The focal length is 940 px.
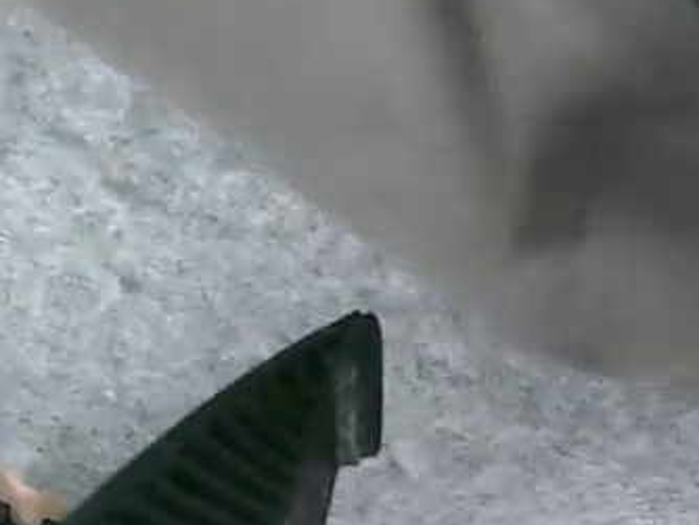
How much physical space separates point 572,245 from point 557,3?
49mm

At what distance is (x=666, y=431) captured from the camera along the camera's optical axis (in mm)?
199

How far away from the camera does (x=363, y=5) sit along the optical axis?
0.154 m

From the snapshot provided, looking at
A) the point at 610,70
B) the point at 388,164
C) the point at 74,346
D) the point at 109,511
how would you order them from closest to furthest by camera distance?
the point at 109,511
the point at 610,70
the point at 388,164
the point at 74,346

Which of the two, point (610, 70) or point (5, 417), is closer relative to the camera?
point (610, 70)

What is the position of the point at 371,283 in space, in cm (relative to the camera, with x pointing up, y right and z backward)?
(-0.4, 0.4, -19.3)

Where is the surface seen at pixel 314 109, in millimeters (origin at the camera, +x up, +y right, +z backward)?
(28, -6, -171)

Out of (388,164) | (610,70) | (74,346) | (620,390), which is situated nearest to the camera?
(610,70)

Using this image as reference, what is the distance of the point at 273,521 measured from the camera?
3.86 inches

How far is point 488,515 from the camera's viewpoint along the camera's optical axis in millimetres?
230

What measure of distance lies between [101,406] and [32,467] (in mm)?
34

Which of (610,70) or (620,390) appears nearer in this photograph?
(610,70)

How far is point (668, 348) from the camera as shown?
0.185 metres

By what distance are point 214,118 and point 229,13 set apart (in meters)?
0.022

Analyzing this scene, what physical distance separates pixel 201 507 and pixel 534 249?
0.098m

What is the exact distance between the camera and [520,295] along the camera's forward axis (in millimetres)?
186

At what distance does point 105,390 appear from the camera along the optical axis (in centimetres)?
23.2

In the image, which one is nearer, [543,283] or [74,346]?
[543,283]

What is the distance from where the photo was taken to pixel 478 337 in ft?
0.641

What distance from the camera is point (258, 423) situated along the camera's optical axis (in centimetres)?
10.9

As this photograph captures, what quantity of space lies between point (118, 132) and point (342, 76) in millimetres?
48

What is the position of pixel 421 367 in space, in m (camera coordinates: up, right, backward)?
(-0.022, 0.016, -0.204)

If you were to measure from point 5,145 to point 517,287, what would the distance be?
0.104m
